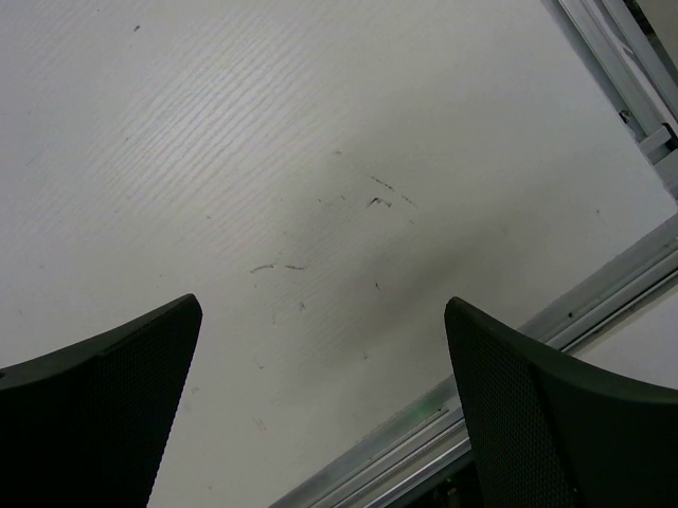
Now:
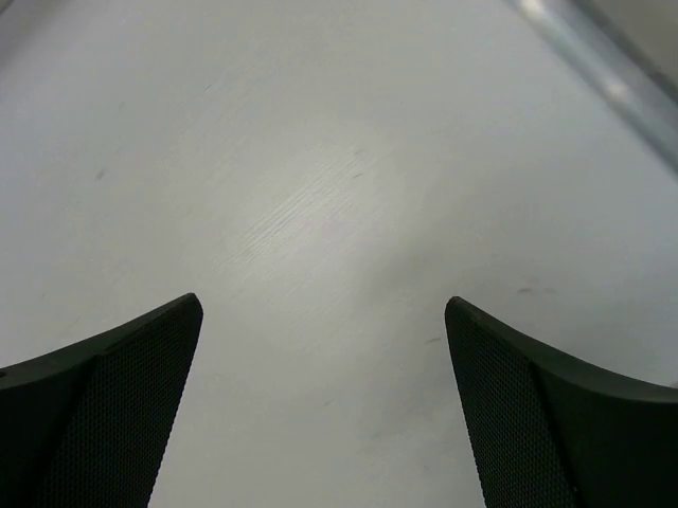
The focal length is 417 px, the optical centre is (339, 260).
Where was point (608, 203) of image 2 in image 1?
[488, 79]
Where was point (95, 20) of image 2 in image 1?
out of view
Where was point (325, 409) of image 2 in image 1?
hidden
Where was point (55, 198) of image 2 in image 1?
out of view
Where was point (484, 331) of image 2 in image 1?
on the gripper
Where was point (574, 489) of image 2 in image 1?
on the gripper
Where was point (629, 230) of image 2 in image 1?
[512, 117]
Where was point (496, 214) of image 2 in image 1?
[340, 90]
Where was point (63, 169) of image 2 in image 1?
out of view
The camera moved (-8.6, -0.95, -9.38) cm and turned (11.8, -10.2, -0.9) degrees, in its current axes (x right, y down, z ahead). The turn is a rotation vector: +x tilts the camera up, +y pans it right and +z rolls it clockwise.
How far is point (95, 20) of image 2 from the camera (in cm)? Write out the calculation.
In image 1: out of view, so can't triangulate
Depth ~ 42.0 cm
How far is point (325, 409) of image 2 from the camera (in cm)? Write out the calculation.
In image 1: hidden, so can't triangulate
Depth ~ 38.1 cm
